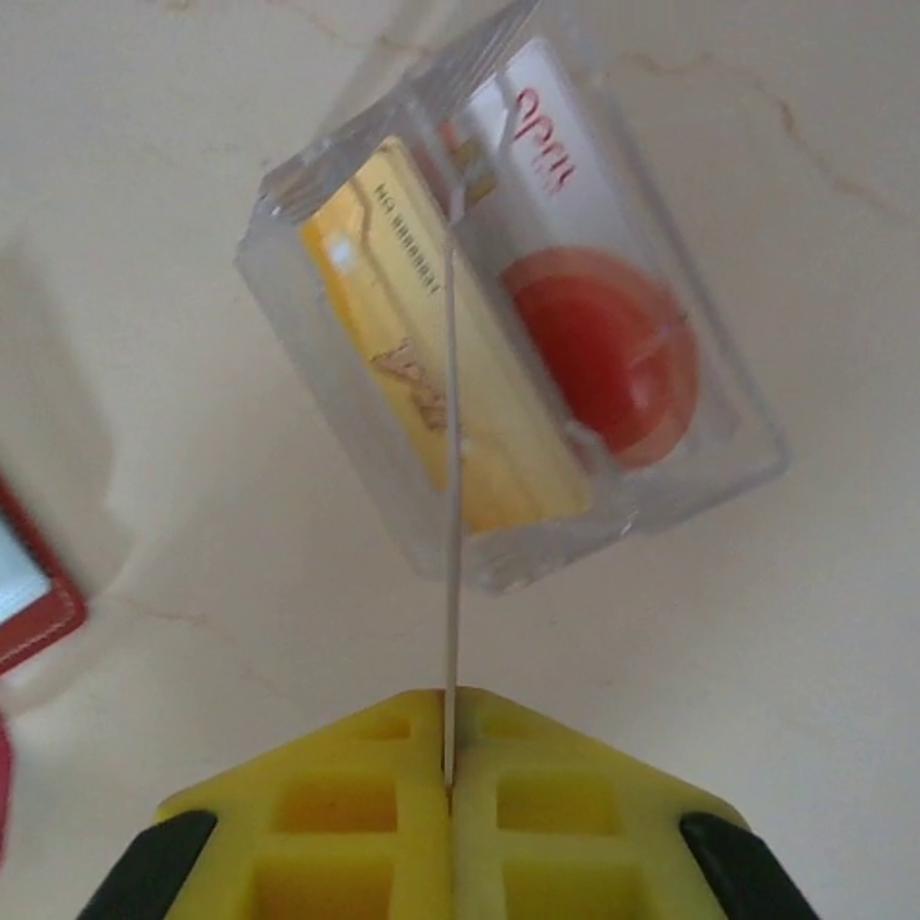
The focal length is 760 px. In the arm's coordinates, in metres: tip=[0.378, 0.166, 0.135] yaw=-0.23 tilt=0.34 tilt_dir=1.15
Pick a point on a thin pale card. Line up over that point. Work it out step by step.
Thin pale card: pixel (489, 422)
Going straight down, the gripper lands at: (417, 526)
Offset right in the picture ≈ 0.014 m
Offset up in the picture ≈ 0.032 m
Picture right, in the arm's axes = (cos(yaw), sin(yaw)) = (cos(-0.23), sin(-0.23)) = (0.974, -0.228)
Picture up, in the arm's axes = (-sin(yaw), cos(yaw)) = (0.228, 0.974)
Move = offset right × picture right + offset up × picture up = 0.014 × (0.974, -0.228) + 0.032 × (0.228, 0.974) = (0.021, 0.028) m
Goal = tip + move = (0.378, 0.166) + (0.021, 0.028) = (0.399, 0.194) m
Length of the move = √(0.021² + 0.028²) = 0.035 m
Lined up before moving (within 0.02 m)? 0.035 ≥ 0.02, so no
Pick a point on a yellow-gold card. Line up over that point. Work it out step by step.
Yellow-gold card: pixel (401, 326)
Going straight down, the gripper lands at: (417, 526)
Offset right in the picture ≈ -0.005 m
Offset up in the picture ≈ 0.052 m
Picture right, in the arm's axes = (cos(yaw), sin(yaw)) = (cos(-0.23), sin(-0.23)) = (0.974, -0.228)
Picture up, in the arm's axes = (-sin(yaw), cos(yaw)) = (0.228, 0.974)
Move = offset right × picture right + offset up × picture up = -0.005 × (0.974, -0.228) + 0.052 × (0.228, 0.974) = (0.007, 0.052) m
Goal = tip + move = (0.378, 0.166) + (0.007, 0.052) = (0.385, 0.218) m
Length of the move = √(0.007² + 0.052²) = 0.052 m
Lined up before moving (within 0.02 m)? 0.052 ≥ 0.02, so no
